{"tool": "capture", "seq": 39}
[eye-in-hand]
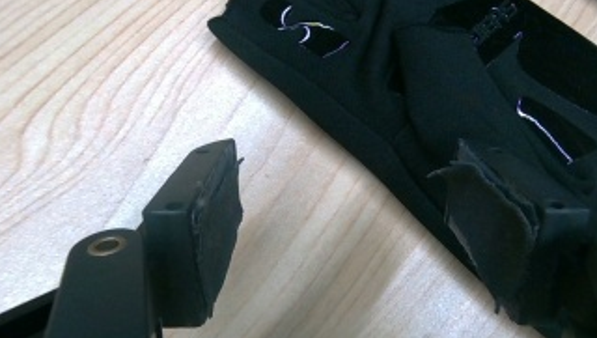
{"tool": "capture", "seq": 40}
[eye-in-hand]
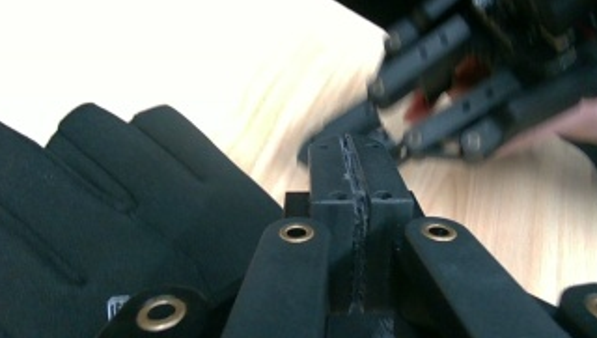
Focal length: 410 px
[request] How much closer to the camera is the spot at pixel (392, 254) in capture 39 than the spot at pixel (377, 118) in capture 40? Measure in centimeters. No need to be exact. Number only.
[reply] 7
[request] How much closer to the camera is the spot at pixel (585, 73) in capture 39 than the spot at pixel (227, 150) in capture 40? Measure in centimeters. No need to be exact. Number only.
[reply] 7
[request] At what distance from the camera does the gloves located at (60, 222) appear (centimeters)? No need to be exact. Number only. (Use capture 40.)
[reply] 16
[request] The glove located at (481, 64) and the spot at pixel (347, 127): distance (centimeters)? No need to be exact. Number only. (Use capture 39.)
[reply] 5
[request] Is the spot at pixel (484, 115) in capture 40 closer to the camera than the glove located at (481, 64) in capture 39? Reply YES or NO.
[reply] NO
